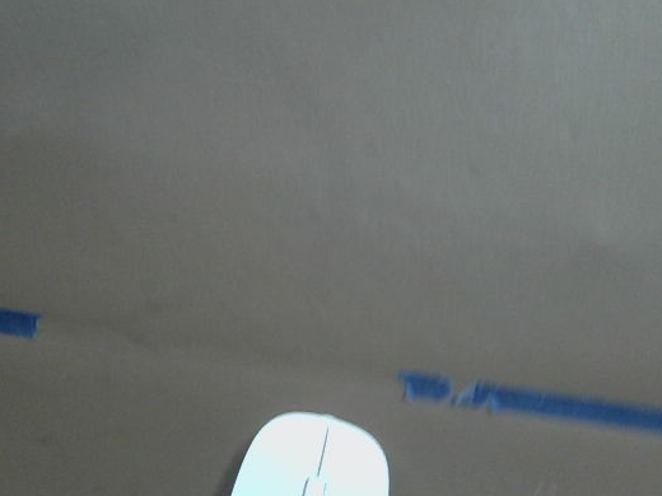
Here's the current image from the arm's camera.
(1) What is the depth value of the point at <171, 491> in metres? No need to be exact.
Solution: 0.23 metres
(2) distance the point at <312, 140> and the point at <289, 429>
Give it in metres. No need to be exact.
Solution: 0.11 metres
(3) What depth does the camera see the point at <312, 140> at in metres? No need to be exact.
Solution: 0.24 metres
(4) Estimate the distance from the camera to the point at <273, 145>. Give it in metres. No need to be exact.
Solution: 0.24 metres
